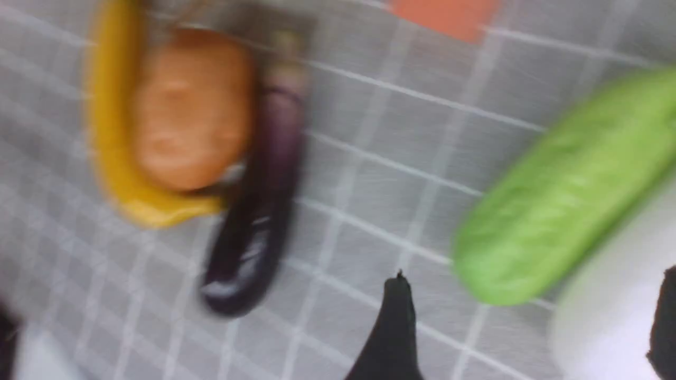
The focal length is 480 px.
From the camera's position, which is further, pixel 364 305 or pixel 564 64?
pixel 364 305

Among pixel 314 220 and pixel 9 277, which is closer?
pixel 314 220

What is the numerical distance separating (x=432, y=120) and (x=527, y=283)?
0.095 metres

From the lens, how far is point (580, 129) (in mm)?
178

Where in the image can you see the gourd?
[560,196]

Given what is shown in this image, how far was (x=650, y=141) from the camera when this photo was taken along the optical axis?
173 mm

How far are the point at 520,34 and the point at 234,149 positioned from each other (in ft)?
0.537

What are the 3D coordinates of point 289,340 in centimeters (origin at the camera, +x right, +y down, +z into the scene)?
(-3.6, 8.8, 29.7)

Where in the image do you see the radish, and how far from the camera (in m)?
[607,311], 0.169 m

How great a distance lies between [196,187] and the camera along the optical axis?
0.954 feet

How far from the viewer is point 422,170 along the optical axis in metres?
0.250

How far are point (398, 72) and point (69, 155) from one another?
273mm

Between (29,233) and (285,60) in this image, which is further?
(29,233)

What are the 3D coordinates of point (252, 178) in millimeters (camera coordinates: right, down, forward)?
(-56, -12, 282)

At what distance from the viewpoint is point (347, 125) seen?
267mm

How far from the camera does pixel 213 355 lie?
329 mm

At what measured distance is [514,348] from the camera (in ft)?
0.780

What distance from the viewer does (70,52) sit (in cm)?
36.5

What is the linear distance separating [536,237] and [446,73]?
0.322 feet
